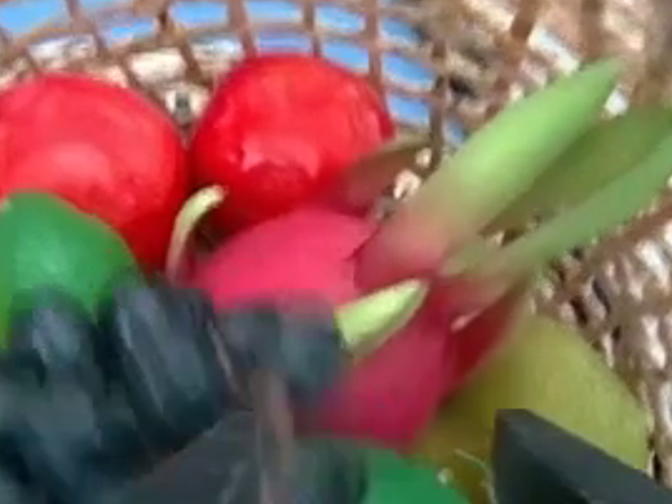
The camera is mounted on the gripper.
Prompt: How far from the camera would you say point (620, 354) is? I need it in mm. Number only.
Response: 297

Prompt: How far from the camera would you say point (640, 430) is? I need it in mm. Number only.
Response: 268

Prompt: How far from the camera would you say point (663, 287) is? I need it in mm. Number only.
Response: 274

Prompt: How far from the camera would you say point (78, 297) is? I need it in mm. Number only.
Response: 212

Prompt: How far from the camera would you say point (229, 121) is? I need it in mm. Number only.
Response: 274

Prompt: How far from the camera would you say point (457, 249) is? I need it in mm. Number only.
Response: 205

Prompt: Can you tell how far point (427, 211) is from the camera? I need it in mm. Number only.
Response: 208

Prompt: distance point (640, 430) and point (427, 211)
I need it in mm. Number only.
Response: 119

